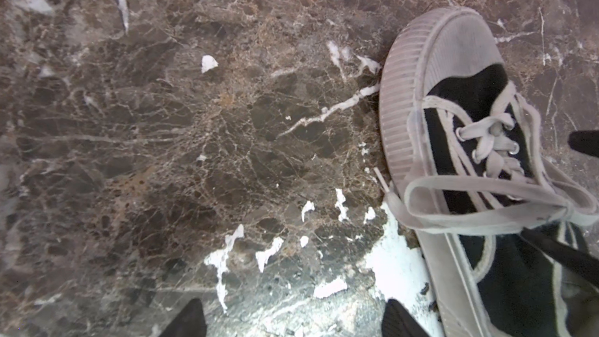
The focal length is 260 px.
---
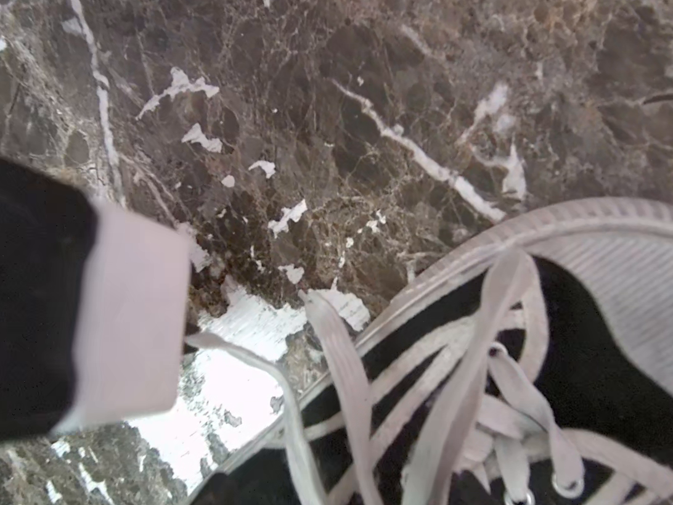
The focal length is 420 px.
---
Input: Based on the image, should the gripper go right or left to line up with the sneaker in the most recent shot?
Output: right
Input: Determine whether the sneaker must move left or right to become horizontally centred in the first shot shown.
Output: left
